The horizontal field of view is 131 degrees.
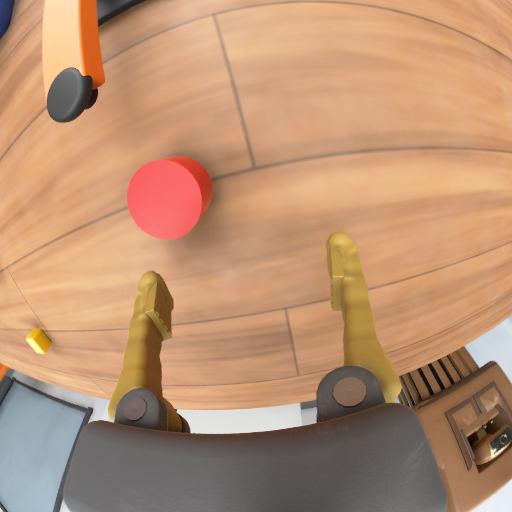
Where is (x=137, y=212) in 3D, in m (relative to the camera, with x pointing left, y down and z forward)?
(0.066, -0.024, 0.110)

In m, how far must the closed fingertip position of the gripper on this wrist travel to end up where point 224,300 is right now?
0.064

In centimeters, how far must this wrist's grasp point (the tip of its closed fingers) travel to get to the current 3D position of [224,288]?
5.4

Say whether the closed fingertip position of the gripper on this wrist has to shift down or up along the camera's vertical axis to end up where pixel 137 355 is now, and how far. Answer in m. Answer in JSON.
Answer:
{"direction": "down", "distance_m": 0.031}

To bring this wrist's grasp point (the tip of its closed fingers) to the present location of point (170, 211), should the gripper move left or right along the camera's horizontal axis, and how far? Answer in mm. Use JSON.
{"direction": "left", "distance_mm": 38}

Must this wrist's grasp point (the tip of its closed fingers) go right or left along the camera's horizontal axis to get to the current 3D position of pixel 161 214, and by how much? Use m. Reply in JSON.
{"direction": "left", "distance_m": 0.043}

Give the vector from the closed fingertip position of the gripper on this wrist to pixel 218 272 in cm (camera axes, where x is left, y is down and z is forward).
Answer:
(2.2, 0.4, 4.0)

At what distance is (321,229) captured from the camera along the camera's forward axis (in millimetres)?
158

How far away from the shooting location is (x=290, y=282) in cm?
18.0

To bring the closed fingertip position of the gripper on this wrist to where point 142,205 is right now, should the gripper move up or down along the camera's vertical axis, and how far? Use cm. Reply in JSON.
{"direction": "up", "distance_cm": 3.7}

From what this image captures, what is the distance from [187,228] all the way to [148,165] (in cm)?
4.0

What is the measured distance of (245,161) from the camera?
136 millimetres

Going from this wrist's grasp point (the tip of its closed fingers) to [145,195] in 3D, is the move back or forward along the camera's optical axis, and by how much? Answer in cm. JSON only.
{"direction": "back", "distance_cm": 2.9}

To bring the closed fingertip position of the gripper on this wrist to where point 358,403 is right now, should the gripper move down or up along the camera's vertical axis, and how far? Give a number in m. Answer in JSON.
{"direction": "down", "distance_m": 0.028}

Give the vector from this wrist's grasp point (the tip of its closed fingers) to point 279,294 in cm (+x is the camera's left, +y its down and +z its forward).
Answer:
(-2.7, 2.3, 5.0)

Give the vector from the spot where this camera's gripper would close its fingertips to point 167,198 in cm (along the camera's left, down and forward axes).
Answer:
(3.9, -3.9, -2.8)

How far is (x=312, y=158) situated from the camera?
13.4 cm

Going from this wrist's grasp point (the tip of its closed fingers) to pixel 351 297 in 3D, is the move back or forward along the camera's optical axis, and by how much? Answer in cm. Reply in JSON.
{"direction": "back", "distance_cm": 5.3}

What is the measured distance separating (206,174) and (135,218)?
4.9cm

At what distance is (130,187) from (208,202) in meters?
0.047
